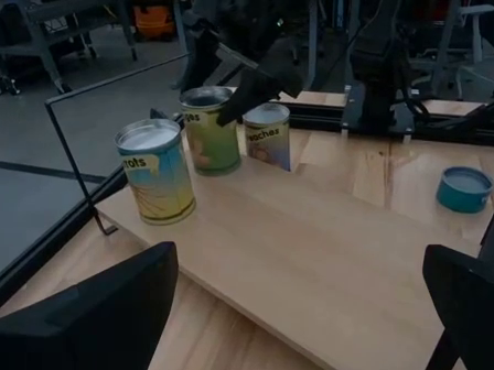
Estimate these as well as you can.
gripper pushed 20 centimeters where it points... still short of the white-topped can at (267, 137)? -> yes
